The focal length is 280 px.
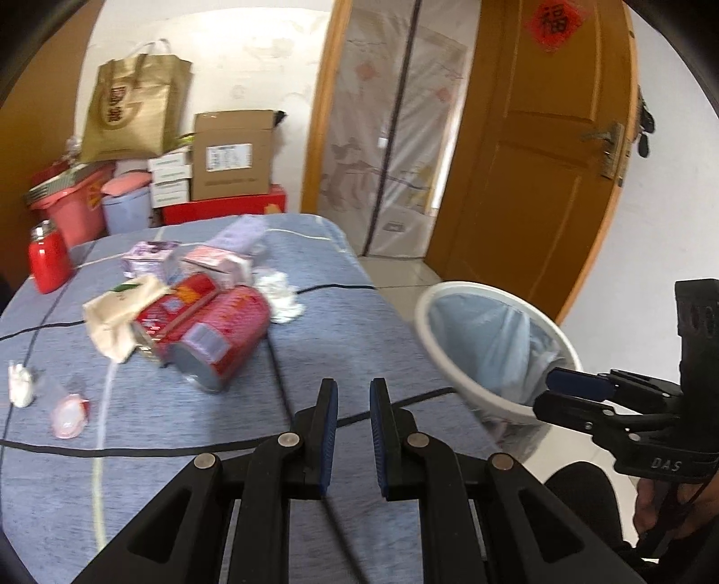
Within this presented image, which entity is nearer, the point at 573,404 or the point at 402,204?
the point at 573,404

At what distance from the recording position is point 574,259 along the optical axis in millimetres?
600

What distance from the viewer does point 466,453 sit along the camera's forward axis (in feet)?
0.57

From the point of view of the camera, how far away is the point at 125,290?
19.7 centimetres

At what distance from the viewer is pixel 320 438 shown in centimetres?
7.9

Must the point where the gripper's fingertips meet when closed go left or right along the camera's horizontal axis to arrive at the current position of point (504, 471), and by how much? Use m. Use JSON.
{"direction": "right", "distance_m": 0.041}

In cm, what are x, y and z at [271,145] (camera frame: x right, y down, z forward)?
(-25.0, -49.2, 67.2)

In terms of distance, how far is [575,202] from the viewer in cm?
57.2

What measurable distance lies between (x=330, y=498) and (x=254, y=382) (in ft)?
0.35

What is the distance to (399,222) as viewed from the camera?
1.50 m

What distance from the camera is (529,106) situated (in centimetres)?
67.6

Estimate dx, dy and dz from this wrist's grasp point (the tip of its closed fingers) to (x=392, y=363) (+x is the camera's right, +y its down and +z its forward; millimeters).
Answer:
(32, 8, 107)

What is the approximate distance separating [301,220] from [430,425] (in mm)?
428

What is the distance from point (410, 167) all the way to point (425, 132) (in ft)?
0.72

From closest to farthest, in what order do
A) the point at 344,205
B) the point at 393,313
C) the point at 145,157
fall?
the point at 393,313
the point at 145,157
the point at 344,205

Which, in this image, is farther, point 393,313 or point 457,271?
point 457,271

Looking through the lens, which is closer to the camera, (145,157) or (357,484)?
(357,484)

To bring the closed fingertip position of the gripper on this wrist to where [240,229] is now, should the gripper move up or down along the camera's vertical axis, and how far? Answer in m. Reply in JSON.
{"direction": "up", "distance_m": 0.121}

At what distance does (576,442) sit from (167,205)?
5.344 feet

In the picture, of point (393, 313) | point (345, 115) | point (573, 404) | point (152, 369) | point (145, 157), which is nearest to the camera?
point (573, 404)

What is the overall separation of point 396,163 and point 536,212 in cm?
78.0

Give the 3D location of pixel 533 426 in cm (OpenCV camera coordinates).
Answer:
(17.8, 11.3, 21.9)

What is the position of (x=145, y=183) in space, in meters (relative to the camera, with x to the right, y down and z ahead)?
(-0.622, -0.382, 0.568)

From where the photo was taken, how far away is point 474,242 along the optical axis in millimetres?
1180

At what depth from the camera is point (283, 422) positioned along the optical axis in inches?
7.01

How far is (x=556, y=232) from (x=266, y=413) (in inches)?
35.62

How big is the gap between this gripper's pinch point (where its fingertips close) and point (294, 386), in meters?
0.09
